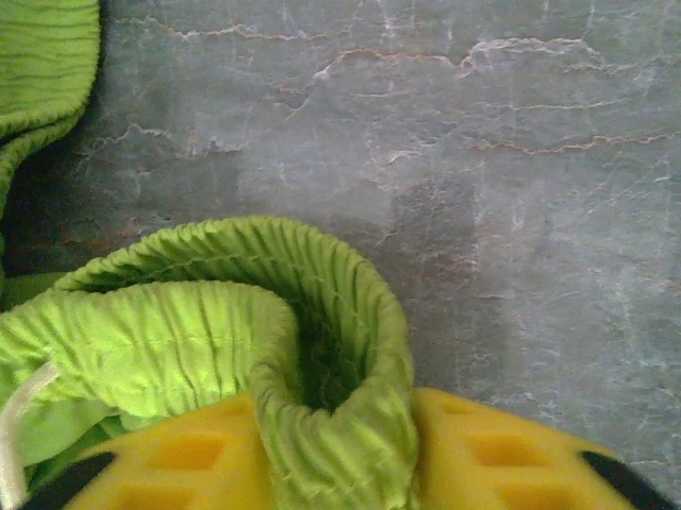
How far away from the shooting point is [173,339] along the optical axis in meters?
0.119

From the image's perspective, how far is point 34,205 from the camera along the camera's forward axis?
171 millimetres

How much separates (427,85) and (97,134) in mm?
127

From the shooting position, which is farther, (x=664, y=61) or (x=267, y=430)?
(x=664, y=61)

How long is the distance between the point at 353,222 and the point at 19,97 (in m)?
0.124

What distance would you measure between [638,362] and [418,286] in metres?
0.073

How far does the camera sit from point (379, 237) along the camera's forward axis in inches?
5.65

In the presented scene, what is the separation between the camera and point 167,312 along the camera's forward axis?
11.7 cm

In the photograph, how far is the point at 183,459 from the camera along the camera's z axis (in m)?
0.070

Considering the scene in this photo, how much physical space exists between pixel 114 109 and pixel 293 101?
0.238 ft

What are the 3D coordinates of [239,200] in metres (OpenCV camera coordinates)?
(-0.038, -0.019, 0.152)

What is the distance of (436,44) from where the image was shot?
0.441 ft

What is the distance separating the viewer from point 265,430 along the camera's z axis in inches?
2.99

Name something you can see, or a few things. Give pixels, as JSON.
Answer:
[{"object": "gathered waistband", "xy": [320, 286]}]

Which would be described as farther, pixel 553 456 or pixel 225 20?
pixel 225 20

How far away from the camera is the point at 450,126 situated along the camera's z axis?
0.446 feet

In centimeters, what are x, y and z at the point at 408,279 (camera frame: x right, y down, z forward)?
(2.2, 1.0, 14.3)

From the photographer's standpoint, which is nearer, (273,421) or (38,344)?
(273,421)
